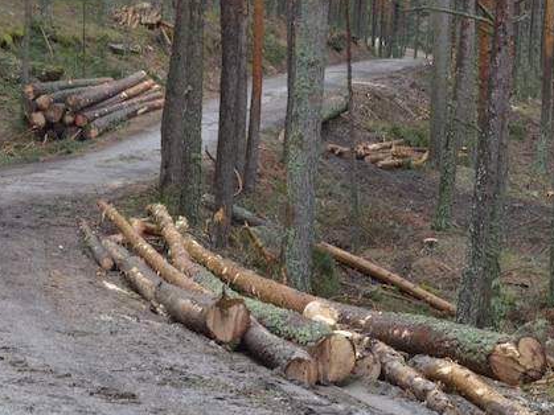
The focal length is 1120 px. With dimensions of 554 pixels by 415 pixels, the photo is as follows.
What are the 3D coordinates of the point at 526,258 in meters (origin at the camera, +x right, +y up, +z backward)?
(4.66, -0.94, -21.75)

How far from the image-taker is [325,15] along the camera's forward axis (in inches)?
489

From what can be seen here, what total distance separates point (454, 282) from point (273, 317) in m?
9.52

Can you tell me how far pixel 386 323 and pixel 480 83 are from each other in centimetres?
1594

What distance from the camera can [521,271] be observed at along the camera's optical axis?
20685 millimetres

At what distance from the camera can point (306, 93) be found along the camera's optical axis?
12144 mm

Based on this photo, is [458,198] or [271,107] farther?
[271,107]

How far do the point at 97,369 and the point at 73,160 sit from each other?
14.9 m

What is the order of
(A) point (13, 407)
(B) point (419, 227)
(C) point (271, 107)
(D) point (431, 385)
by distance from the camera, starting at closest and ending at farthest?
(A) point (13, 407), (D) point (431, 385), (B) point (419, 227), (C) point (271, 107)

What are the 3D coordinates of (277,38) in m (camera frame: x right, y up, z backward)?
(0.00, 7.29, -48.59)

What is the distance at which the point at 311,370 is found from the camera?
9177 mm

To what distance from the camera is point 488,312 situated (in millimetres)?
14859

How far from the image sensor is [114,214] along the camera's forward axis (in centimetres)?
1548

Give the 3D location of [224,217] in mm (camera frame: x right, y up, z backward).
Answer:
(-738, -138, -15686)

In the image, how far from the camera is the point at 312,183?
12.5 metres

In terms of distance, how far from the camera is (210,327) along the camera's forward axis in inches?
408

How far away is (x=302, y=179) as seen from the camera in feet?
40.8

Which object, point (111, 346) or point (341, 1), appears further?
point (341, 1)

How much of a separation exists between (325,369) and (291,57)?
611 inches

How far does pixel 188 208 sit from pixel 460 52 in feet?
23.9

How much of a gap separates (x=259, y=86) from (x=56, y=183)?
4.92 metres

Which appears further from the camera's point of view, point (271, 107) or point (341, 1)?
point (341, 1)

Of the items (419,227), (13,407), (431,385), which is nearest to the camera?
(13,407)
